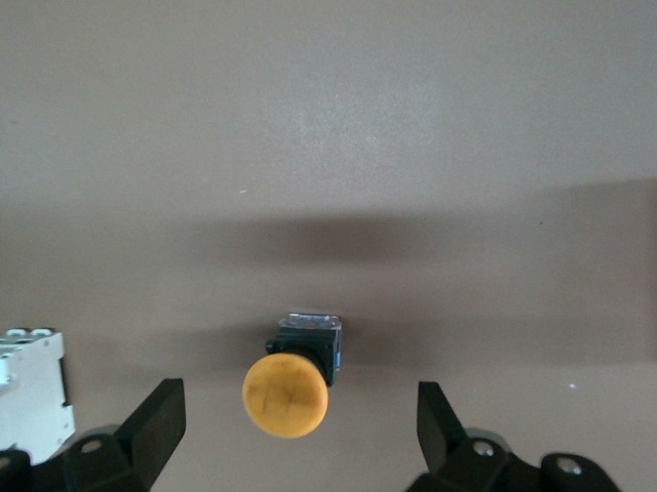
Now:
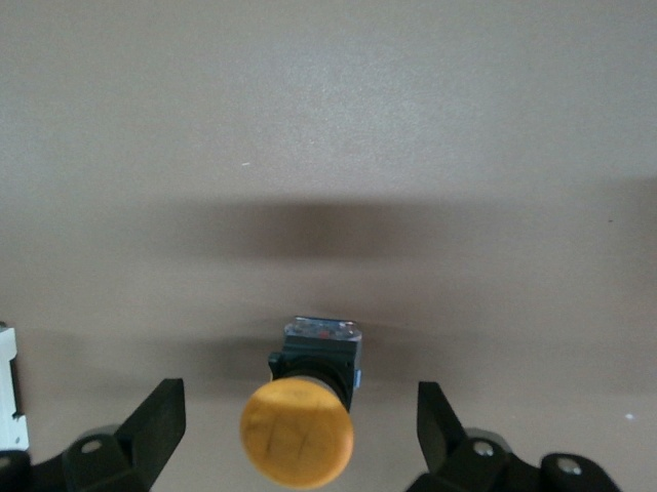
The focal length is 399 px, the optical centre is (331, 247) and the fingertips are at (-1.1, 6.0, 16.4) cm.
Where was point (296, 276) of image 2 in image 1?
[289, 280]
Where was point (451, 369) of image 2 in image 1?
[418, 352]
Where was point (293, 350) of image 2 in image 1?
[285, 337]
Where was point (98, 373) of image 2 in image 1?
[130, 367]
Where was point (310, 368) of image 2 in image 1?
[298, 349]
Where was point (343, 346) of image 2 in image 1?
[325, 334]
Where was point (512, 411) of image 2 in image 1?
[473, 385]
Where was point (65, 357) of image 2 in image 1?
[103, 355]
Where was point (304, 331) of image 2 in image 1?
[295, 324]
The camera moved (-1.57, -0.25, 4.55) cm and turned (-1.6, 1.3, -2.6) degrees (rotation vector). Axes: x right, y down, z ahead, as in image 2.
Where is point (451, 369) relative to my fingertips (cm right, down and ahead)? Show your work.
In image 1: (418, 352)
Lens distortion: small
Without the rotation = (418, 352) rotated by (1.6, -1.3, 2.6) degrees = (403, 343)
Shift in x = 403 - 451 = -48 px
Pixels from centre = 403 - 331 = 72 px
Depth = (focal length * move right - pixels from centre * move ahead) / shift = (399 * (-1.57) - 72 * 4.55) / (-48) = (-626.43 - 327.6) / (-48) = -954.03 / (-48) = 19.9 cm
Right of the camera = (x - centre x) * depth / focal length = (451 - 331) * 19.9 / 399 = 6.0 cm
Down from the camera = (y - centre y) * depth / focal length = (369 - 247) * 19.9 / 399 = 6.1 cm
Offset = (right, down, depth) - fingertips = (6.0, 6.1, 19.9) - (-1.1, 6.0, 16.4) = (7.1, 0.1, 3.5) cm
Is that point where the fingertips would close? no
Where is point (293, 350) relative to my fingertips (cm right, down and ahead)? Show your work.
In image 1: (285, 337)
Lens distortion: small
Without the rotation = (285, 337) rotated by (1.6, -1.3, 2.6) degrees = (272, 323)
Shift in y = 323 - 350 = -27 px
Pixels from centre = 323 - 247 = 76 px
Depth = (focal length * move down - pixels from centre * move ahead) / shift = (399 * (-0.25) - 76 * 4.55) / (-27) = (-99.75 - 345.8) / (-27) = -445.55 / (-27) = 16.5 cm
Right of the camera = (x - centre x) * depth / focal length = (293 - 331) * 16.5 / 399 = -1.6 cm
Down from the camera = (y - centre y) * depth / focal length = (350 - 247) * 16.5 / 399 = 4.3 cm
Offset = (right, down, depth) - fingertips = (-1.6, 4.3, 16.5) - (-1.1, 6.0, 16.4) = (-0.5, -1.7, 0.1) cm
Is that point where the fingertips would close? maybe
